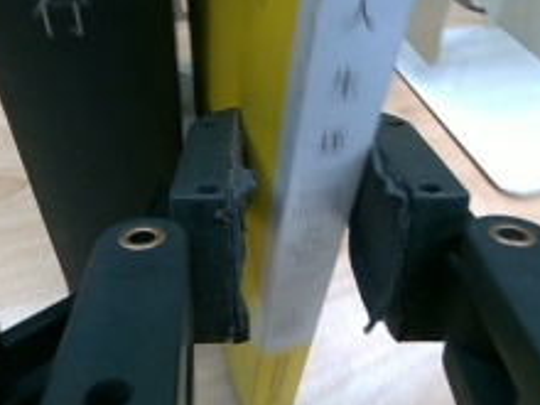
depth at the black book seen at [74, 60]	10.4 cm
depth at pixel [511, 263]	6.9 cm
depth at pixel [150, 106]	11.8 cm
